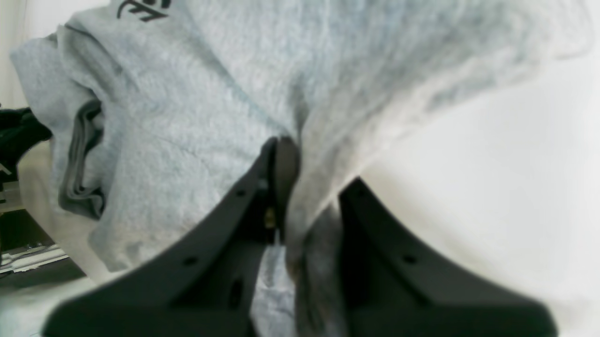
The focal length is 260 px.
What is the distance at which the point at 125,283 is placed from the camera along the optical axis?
5.2 centimetres

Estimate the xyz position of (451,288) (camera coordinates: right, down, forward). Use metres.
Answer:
(0.030, 0.024, 0.051)

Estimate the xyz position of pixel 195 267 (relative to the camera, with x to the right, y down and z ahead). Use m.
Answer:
(-0.023, 0.022, 0.056)

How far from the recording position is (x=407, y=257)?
0.197ft

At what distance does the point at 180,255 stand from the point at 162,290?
0.42 inches

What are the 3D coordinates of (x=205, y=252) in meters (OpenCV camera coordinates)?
(-0.022, 0.020, 0.060)

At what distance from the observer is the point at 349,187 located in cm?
8.9

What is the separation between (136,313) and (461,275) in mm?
61

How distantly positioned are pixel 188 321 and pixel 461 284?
0.05 metres

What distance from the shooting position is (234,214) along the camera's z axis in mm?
75

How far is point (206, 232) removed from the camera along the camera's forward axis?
0.221 ft

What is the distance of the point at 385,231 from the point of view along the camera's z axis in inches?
2.68

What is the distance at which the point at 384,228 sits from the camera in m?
0.07

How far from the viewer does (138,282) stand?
0.170ft

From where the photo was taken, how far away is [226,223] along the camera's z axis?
71 millimetres
